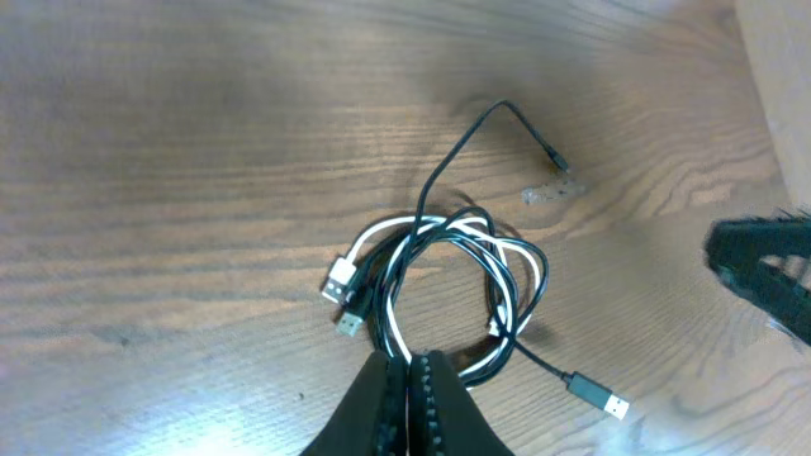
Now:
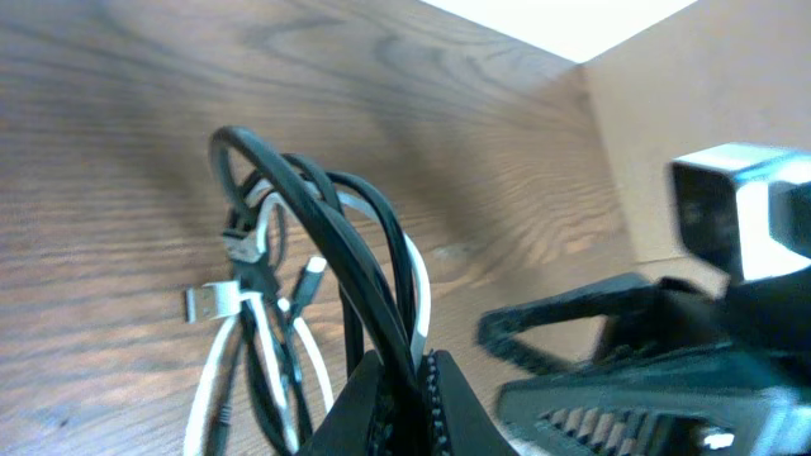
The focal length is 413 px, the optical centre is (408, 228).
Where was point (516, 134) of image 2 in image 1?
[631, 60]
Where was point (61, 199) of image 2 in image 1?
[122, 122]
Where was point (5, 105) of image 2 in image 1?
[70, 28]
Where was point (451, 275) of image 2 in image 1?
[544, 221]
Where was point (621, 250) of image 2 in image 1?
[771, 202]
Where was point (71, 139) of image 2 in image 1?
[130, 62]
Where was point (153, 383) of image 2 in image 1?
[212, 310]
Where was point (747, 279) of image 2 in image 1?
out of view
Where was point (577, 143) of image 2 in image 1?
[714, 71]
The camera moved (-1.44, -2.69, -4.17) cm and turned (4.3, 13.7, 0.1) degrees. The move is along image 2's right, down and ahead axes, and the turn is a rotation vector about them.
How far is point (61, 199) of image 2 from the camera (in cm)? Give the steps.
Match in image 1: (122, 122)
Lens distortion: small
Corrected for the turn = (122, 122) rotated by (-4.3, -13.7, -0.1) degrees = (-49, 135)
Disparity in x = -49 − 61 = -110 px
Pixels from centre = -49 − 408 = -457 px
Depth = (focal length × move right − pixels from centre × move ahead) / disparity = (413 × (-1.44) − (-457) × (-4.17)) / (-110) = (-594.72 − 1905.69) / (-110) = -2500.41 / (-110) = 22.7 cm
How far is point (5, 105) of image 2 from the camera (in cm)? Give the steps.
Match in image 1: (70, 28)
Lens distortion: small
Corrected for the turn = (70, 28) rotated by (-4.3, -13.7, -0.1) degrees = (-120, 17)
Disparity in x = -120 − 5 = -125 px
Pixels from centre = -120 − 408 = -528 px
Depth = (focal length × move right − pixels from centre × move ahead) / disparity = (413 × (-1.44) − (-528) × (-4.17)) / (-125) = (-594.72 − 2201.76) / (-125) = -2796.48 / (-125) = 22.4 cm
